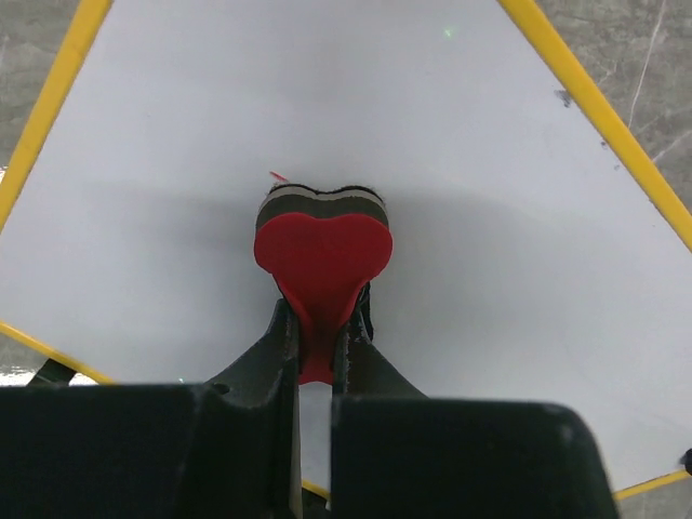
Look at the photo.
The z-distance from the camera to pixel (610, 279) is 0.140 metres.
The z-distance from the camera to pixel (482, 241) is 0.136 metres.
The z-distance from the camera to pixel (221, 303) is 0.158 metres.
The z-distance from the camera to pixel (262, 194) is 0.130 metres.
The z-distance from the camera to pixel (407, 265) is 0.143 metres.
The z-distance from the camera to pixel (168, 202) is 0.134 metres.
